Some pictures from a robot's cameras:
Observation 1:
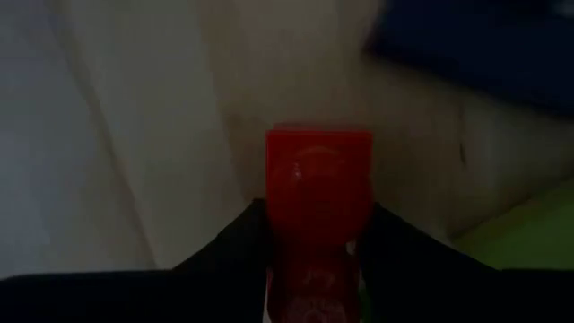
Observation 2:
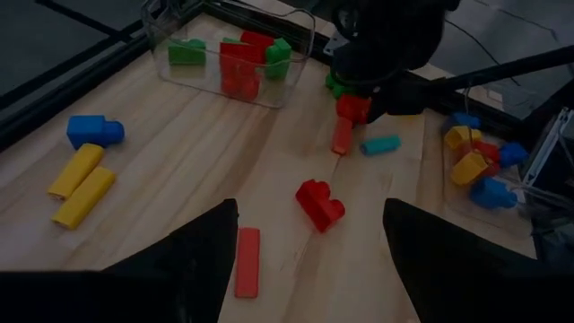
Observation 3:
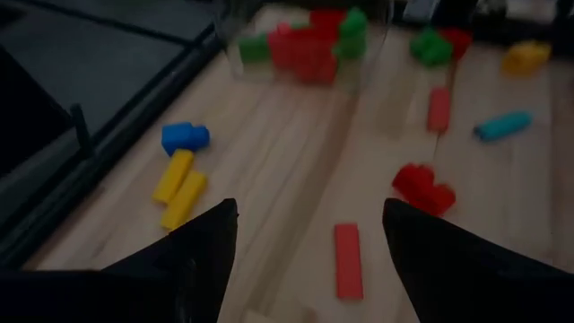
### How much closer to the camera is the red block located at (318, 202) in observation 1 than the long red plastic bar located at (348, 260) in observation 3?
22.4 centimeters

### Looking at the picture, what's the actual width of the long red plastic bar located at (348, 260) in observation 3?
2.5 centimeters

